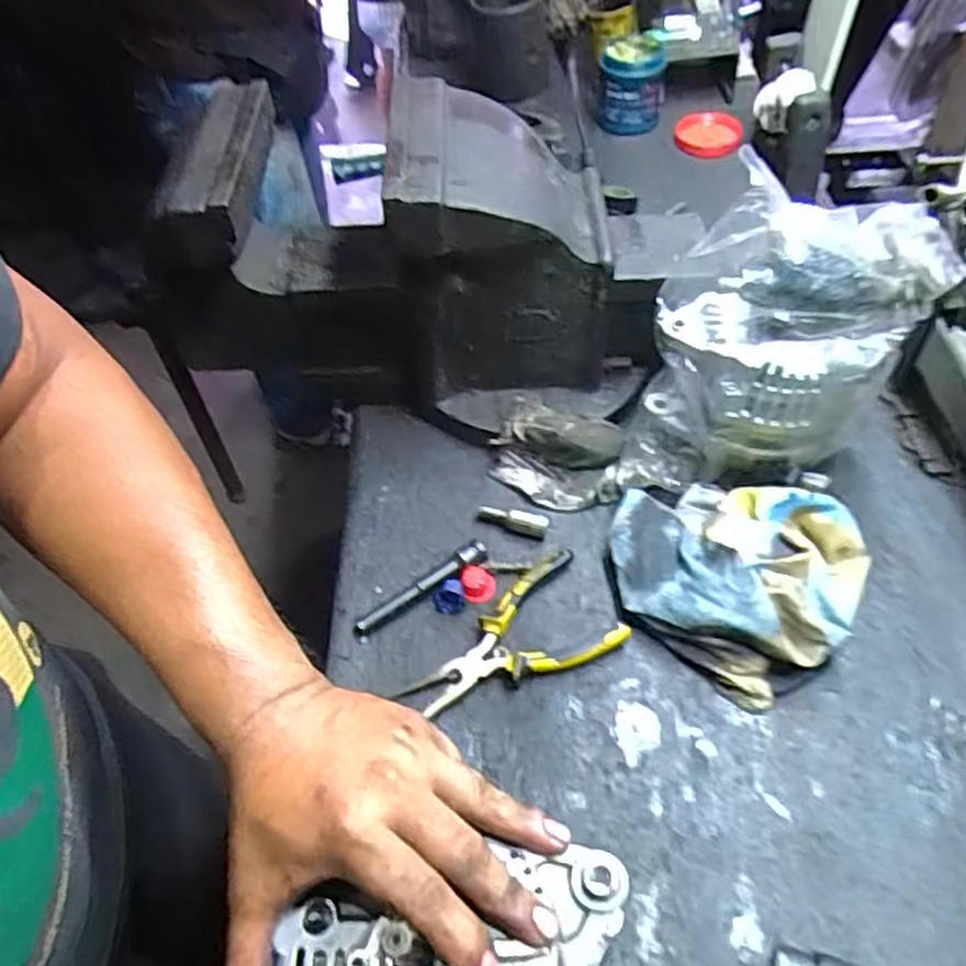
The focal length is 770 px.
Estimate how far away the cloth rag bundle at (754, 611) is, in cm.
64.9
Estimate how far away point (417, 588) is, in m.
0.661
